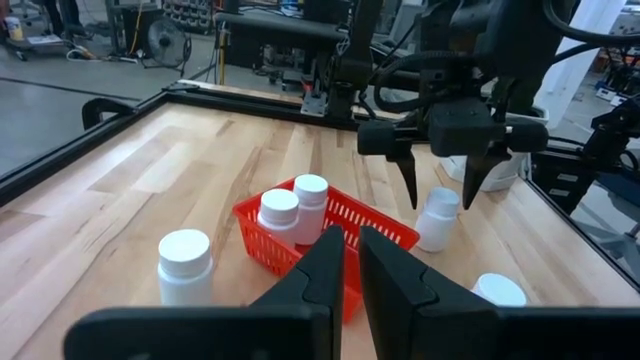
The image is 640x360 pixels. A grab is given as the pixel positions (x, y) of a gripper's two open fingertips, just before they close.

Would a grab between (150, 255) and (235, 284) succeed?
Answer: Yes

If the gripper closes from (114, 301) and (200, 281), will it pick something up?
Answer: No

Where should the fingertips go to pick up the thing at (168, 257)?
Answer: [[143, 282], [226, 268]]

